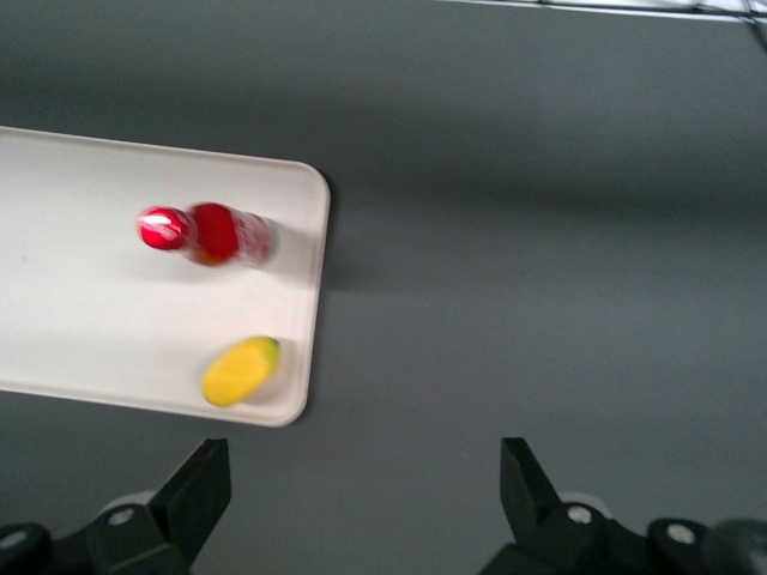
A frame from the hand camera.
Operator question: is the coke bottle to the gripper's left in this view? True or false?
True.
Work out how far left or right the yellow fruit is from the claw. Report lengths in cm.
13.0 centimetres left.
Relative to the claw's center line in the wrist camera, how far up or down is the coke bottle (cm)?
7.0 centimetres up.
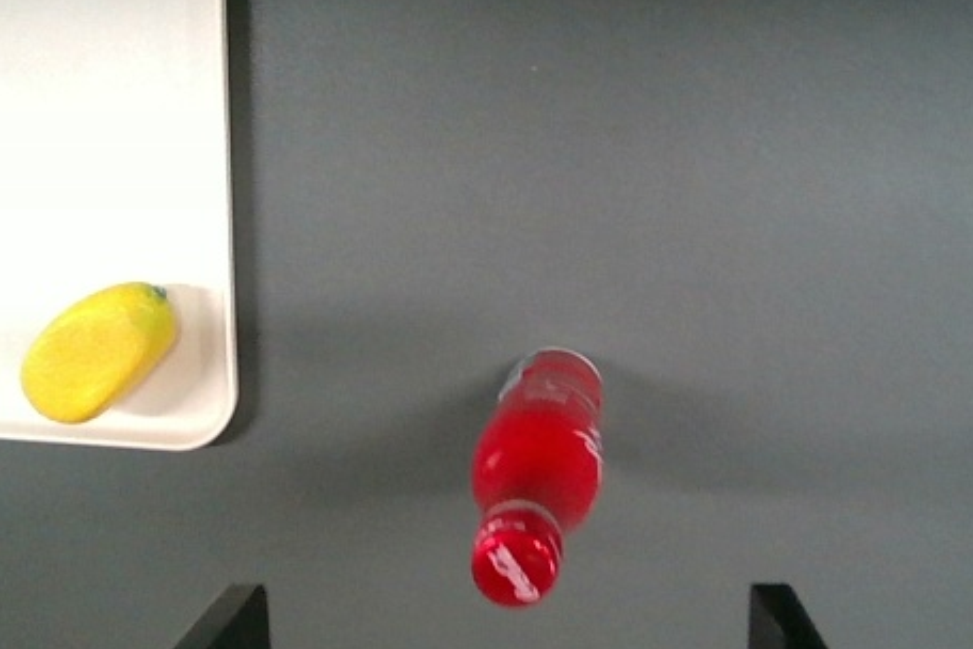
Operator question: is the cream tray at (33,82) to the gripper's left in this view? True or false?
True.
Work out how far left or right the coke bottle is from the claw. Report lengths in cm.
0.4 centimetres right.
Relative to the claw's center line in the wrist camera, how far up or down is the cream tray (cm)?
13.8 centimetres up.
